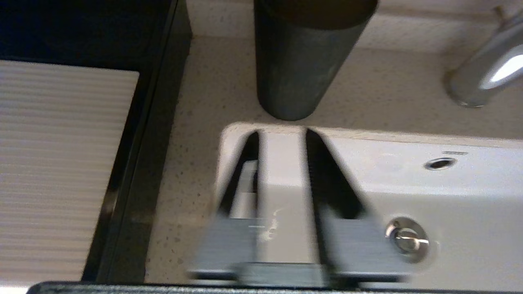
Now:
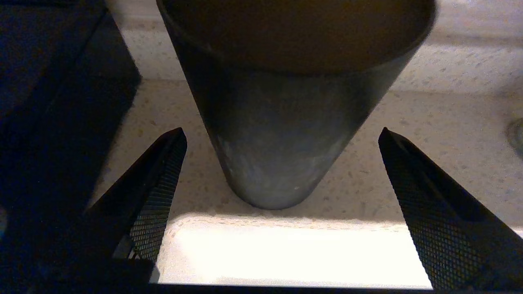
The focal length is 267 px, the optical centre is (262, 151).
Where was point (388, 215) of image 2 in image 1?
[360, 126]
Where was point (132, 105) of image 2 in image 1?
[189, 54]
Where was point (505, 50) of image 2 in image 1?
[445, 21]
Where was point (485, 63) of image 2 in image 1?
[433, 30]
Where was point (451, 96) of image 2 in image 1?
[410, 53]
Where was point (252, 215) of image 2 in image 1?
[276, 124]
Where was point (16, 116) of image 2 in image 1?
[154, 52]
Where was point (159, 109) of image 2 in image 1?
[209, 57]
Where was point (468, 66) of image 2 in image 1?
[422, 32]
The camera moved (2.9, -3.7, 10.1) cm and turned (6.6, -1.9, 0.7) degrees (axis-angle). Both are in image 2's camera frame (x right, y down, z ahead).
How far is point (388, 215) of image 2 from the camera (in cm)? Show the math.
Same point in image 1: (360, 126)
Lens distortion: small
Corrected for the turn = (360, 126) rotated by (-6.6, 1.9, -0.7) degrees = (370, 155)
Disparity in y = 155 − 215 = -60 px
Pixels from centre = 155 − 151 = 4 px
Depth = (focal length × move down − pixels from centre × move ahead) ÷ disparity = (267 × (-3.7) − 4 × 10.1) ÷ (-60) = (-987.9 − 40.4) ÷ (-60) = -1028.3 ÷ (-60) = 17.1 cm
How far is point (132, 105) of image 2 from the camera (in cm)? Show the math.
Same point in image 1: (189, 54)
Lens distortion: small
Corrected for the turn = (189, 54) rotated by (-6.6, 1.9, -0.7) degrees = (200, 89)
Disparity in x = 200 − 132 = 68 px
Pixels from centre = 200 − 262 = -62 px
Depth = (focal length × move right − pixels from centre × move ahead) ÷ disparity = (267 × 2.9 − (-62) × 10.1) ÷ 68 = (774.3 − (-626.2)) ÷ 68 = 1400.5 ÷ 68 = 20.6 cm
